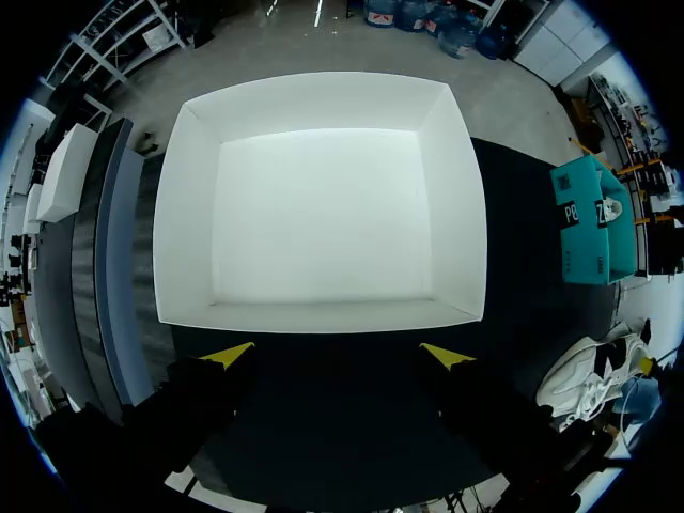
Which is closer to where the photo was taken from, the point at (196, 112) or the point at (266, 119)?
Answer:
point at (196, 112)
From where this photo was taken, how far away is the point at (324, 186)? (in cm) Leave out the unit.
Answer:
34.4
Checking: how far is the point at (416, 229) from my camera right now? (in cm) Leave out the unit.
Answer:
34.6
Guess how far the point at (183, 330) is from the lens. (in cm) Leave out the unit.
Answer:
34.4
If I'm looking through this camera, how far away is the point at (399, 198)? (in cm) Leave out the unit.
Answer:
34.6
please estimate depth for the point at (495, 195)
(in cm) Leave out the unit.
Answer:
35.1
Compute the norm of the vector from the point at (399, 198) to the point at (495, 195). (in cm) Leave out the unit.
Answer:
21.0
